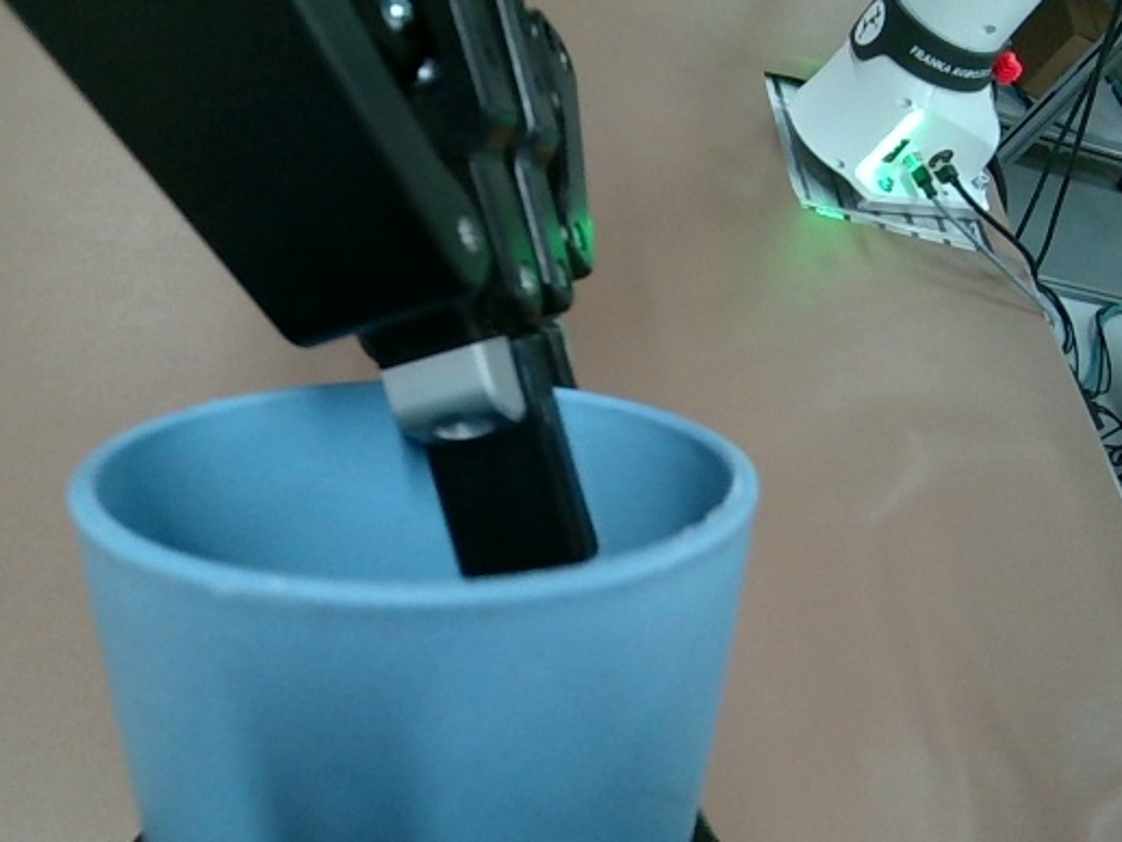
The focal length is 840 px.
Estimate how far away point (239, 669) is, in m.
0.08
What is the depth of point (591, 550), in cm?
13.6
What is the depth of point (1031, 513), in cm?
66.2
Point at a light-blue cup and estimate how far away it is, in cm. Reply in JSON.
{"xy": [409, 771], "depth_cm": 8.8}
